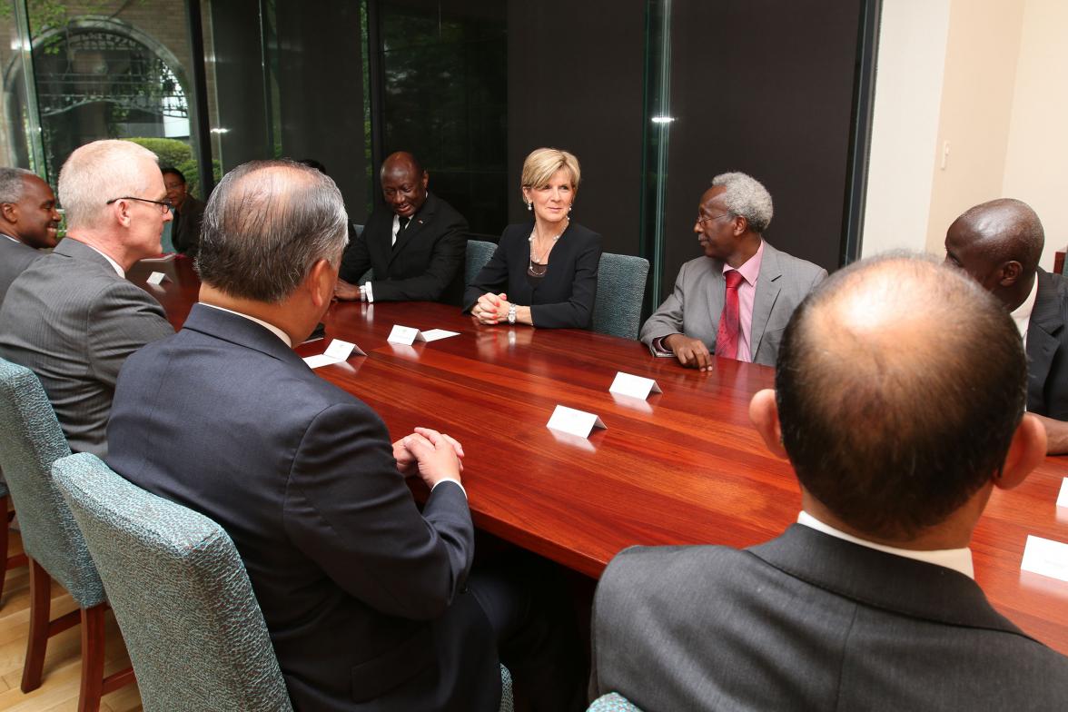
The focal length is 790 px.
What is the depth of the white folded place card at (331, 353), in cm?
280.9
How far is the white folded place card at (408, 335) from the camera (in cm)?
308.0
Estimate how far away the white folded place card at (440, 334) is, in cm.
316.0
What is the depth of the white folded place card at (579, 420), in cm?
202.9
